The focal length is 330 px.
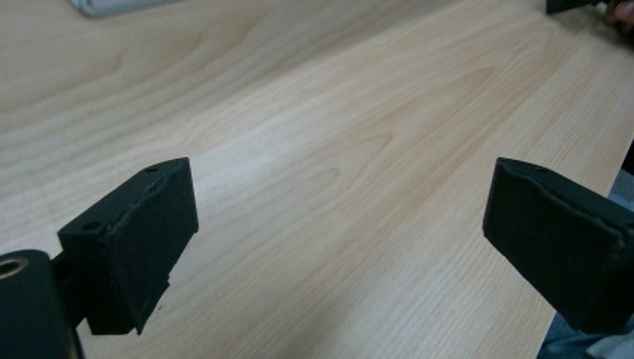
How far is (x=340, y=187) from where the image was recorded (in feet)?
0.576

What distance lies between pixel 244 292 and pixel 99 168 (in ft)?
0.290

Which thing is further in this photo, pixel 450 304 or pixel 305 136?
pixel 305 136

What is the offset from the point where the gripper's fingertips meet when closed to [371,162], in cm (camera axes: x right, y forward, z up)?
(2.2, 7.9, 1.2)

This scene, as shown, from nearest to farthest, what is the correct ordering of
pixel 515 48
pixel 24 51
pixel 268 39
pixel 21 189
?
pixel 21 189
pixel 24 51
pixel 268 39
pixel 515 48

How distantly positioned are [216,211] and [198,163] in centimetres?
2.8

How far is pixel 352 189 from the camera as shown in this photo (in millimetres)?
177

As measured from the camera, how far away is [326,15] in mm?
265

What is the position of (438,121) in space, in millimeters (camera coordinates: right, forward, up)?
(85, 227, 41)

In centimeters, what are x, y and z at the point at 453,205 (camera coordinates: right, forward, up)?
(7.9, 18.8, -1.5)

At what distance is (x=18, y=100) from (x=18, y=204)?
0.058m

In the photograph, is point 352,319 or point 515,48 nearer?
point 352,319

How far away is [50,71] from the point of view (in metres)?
0.170

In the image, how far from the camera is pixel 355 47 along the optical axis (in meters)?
0.251

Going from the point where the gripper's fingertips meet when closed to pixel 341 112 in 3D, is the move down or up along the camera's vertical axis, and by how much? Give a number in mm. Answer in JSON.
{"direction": "up", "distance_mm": 45}

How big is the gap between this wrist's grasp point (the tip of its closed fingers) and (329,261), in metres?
0.053

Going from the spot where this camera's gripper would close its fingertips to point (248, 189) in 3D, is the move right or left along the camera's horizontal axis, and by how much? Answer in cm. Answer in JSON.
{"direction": "left", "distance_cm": 4.4}

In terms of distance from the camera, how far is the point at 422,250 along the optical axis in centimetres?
16.6

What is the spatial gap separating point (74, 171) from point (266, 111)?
100 millimetres

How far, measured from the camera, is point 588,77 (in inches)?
12.79

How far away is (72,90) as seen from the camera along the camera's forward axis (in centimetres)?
16.7

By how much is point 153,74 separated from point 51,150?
67 mm

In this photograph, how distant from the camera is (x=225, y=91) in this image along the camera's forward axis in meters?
0.192

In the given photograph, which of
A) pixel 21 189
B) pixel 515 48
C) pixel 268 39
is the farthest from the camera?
pixel 515 48

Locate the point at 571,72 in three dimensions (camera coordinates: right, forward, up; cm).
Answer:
(25.4, 32.1, 10.7)

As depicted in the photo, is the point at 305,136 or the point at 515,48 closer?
the point at 305,136

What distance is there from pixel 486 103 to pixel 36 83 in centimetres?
29.1
